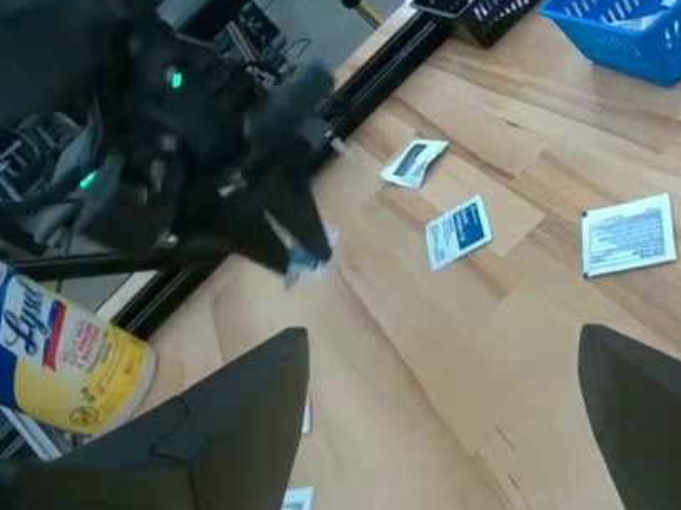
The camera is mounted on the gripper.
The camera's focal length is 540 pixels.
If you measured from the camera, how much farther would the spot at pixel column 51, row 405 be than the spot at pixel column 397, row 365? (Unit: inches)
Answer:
6.2 inches
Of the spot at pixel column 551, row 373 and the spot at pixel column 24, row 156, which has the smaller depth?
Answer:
the spot at pixel column 551, row 373
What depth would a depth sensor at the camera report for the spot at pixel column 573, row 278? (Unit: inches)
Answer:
11.9 inches
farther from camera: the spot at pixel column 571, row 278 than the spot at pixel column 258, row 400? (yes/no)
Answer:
yes
